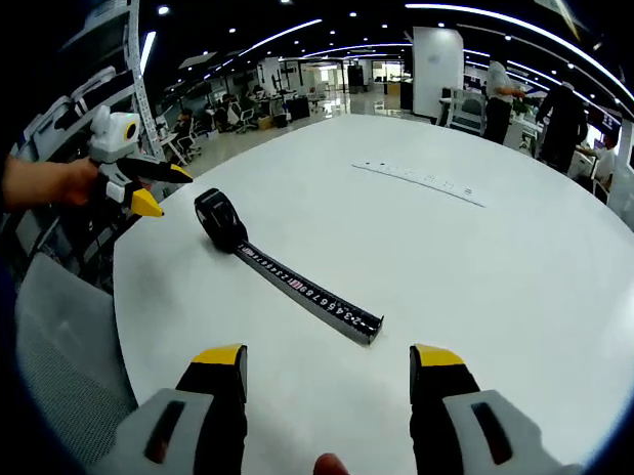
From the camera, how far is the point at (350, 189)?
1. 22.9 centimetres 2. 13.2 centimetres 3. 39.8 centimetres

3.

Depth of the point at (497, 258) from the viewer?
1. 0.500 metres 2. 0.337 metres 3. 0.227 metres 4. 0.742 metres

3.

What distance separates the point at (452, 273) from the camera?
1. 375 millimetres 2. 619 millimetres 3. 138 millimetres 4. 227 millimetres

4.

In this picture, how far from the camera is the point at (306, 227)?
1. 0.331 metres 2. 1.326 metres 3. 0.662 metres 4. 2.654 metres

1.

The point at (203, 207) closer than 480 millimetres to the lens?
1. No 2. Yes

2.

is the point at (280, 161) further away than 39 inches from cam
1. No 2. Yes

1.

